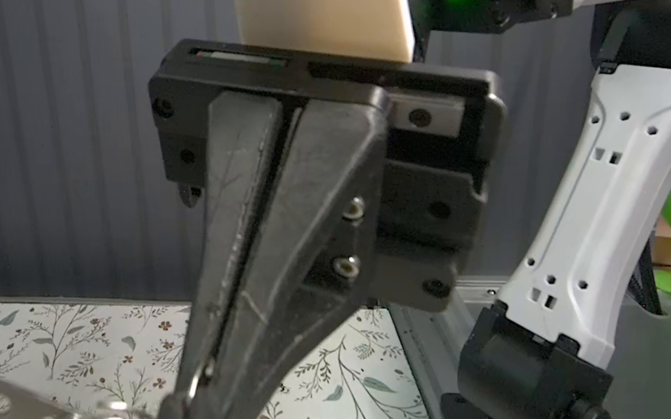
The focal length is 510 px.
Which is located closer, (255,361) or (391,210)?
(255,361)

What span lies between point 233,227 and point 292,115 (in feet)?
0.118

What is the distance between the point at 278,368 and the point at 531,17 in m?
0.189

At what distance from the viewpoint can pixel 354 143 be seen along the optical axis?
13.4 cm

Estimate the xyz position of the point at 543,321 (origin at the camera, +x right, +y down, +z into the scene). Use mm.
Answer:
(133, 68, 425)

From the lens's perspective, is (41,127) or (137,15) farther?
(41,127)

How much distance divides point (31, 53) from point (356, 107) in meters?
0.623

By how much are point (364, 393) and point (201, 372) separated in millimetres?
497

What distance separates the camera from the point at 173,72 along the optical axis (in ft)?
0.487

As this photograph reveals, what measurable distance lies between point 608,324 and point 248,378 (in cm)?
37.1

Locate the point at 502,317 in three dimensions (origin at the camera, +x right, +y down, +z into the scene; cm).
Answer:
(11.2, 7.0, 44.2)

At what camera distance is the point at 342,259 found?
0.510 ft

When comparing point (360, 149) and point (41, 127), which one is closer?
point (360, 149)

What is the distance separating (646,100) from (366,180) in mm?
345

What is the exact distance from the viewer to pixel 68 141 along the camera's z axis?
0.642m

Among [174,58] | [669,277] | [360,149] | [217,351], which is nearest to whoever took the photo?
[217,351]

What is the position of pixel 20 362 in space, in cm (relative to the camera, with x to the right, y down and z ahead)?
(-36.3, 17.2, 55.2)

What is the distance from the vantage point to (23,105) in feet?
2.011

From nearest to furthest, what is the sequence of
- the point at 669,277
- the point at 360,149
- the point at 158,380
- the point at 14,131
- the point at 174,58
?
the point at 360,149 → the point at 174,58 → the point at 158,380 → the point at 14,131 → the point at 669,277

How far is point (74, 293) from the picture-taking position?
73.8 cm

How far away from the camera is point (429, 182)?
0.163 m

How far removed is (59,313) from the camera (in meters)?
0.638

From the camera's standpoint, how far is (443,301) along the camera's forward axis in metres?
0.177
